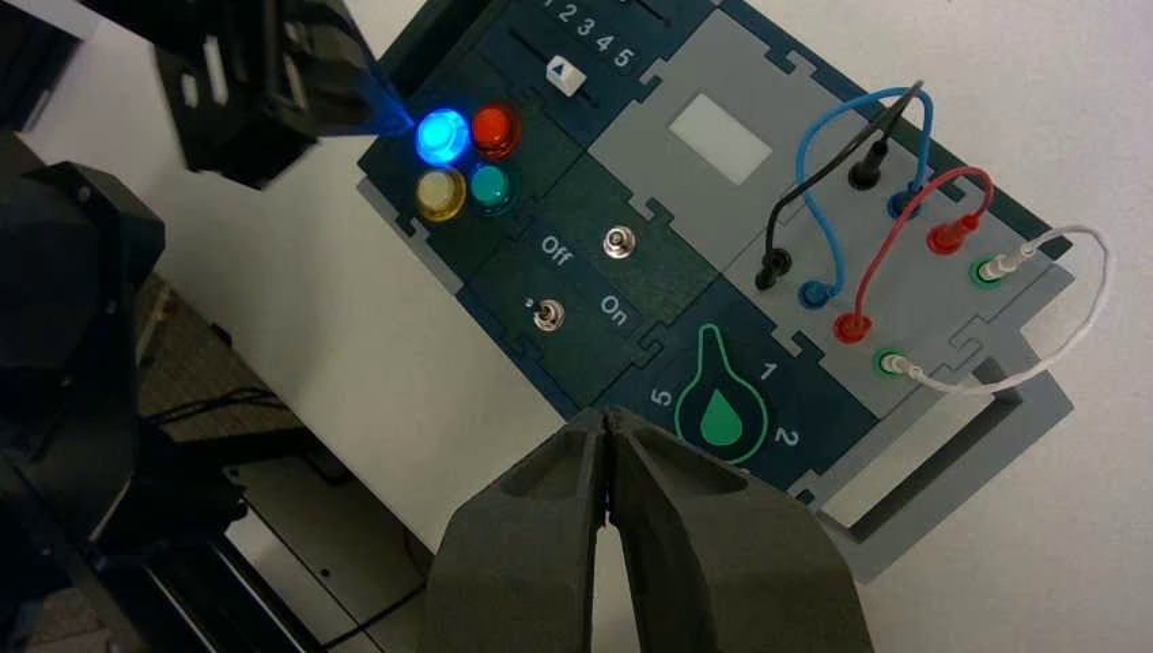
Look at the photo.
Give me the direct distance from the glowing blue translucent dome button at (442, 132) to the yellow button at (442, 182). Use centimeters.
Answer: 3.0 centimeters
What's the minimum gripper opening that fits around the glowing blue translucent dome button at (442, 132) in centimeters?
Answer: 3.0 centimeters
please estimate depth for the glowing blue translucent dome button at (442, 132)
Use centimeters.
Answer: 32.9 centimeters
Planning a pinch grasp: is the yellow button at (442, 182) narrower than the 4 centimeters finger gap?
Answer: yes
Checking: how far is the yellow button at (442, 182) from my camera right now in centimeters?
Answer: 32.7 centimeters
